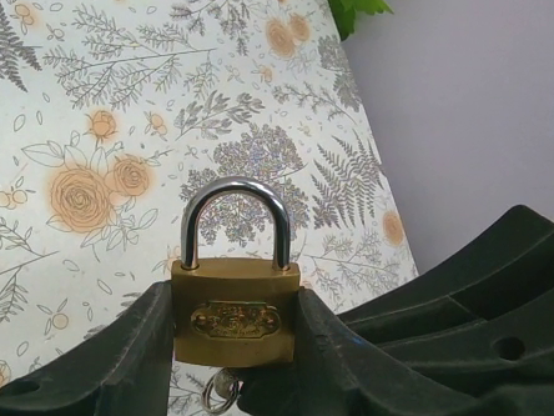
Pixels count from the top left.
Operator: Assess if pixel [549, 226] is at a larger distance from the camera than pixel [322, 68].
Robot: no
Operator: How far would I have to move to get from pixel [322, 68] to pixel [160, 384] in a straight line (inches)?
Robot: 19.7 inches
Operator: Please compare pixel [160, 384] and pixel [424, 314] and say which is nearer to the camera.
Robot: pixel [160, 384]
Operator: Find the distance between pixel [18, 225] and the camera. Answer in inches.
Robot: 10.6 inches
